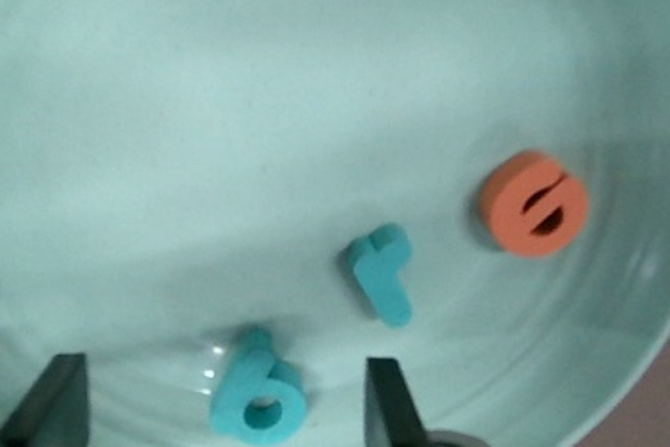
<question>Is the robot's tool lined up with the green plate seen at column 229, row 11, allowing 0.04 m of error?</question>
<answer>No.</answer>
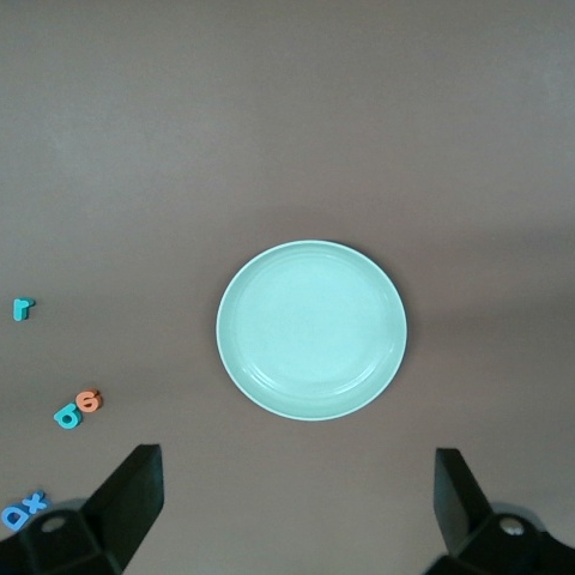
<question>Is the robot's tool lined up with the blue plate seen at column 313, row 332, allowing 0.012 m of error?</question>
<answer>No.</answer>
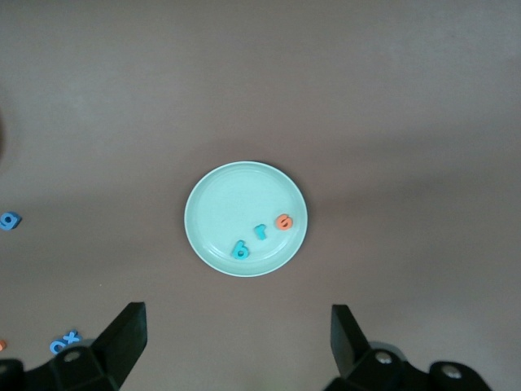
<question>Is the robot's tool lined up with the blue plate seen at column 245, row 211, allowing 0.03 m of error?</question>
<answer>Yes.</answer>
